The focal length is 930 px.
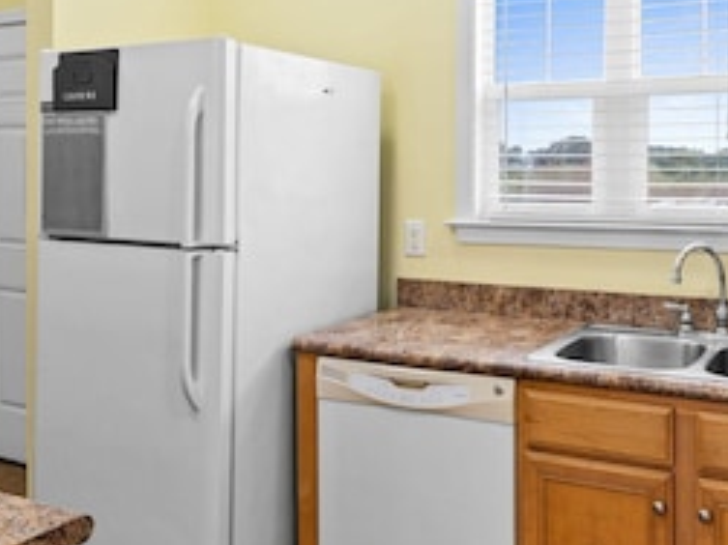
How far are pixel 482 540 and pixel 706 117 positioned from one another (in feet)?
4.41

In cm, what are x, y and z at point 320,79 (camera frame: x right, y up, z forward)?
(-13, 59, 276)

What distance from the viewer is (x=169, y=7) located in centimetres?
331

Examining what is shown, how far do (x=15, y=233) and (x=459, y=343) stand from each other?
8.37ft

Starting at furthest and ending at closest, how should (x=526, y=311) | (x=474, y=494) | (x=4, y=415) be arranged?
1. (x=4, y=415)
2. (x=526, y=311)
3. (x=474, y=494)

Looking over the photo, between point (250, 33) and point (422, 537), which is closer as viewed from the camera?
point (422, 537)

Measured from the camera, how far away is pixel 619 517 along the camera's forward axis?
220 centimetres

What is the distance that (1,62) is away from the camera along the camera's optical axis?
420cm

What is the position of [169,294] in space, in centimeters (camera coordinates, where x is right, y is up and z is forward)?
(-52, -5, 255)

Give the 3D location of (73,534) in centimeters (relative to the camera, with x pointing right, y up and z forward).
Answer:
(-34, -30, 115)

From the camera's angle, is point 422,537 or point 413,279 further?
point 413,279

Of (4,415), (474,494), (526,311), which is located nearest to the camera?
(474,494)

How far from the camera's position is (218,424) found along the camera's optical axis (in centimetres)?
252

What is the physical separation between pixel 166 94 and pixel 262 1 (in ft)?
3.34

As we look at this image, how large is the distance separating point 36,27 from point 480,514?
1985 millimetres

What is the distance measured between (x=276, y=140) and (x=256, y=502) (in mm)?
1010

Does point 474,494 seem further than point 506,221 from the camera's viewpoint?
No

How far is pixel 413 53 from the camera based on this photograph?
306 cm

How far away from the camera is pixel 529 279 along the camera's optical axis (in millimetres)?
2922

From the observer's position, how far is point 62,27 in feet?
9.51

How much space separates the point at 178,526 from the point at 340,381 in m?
0.58

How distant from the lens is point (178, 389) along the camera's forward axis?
2568 mm

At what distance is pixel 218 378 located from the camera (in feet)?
8.24
